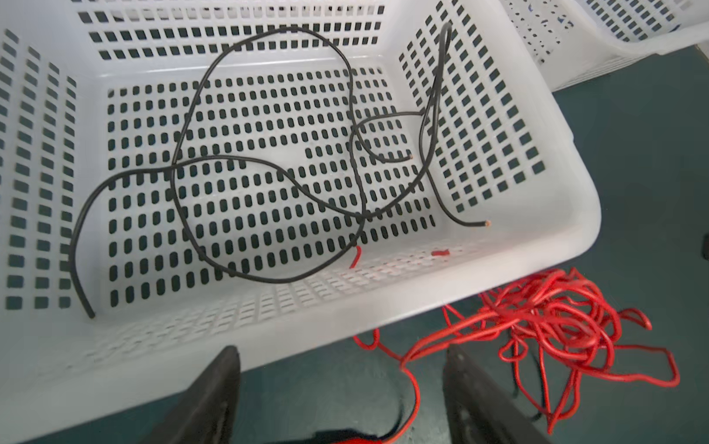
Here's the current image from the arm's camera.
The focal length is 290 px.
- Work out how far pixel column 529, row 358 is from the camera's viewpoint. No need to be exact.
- 26 centimeters
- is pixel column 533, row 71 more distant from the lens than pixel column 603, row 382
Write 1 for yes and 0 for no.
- 0
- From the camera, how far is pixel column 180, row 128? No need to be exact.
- 23 centimeters
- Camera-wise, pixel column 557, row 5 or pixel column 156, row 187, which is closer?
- pixel column 156, row 187
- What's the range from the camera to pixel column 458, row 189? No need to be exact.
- 26 centimeters
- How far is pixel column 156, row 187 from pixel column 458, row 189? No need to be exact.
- 25 centimeters
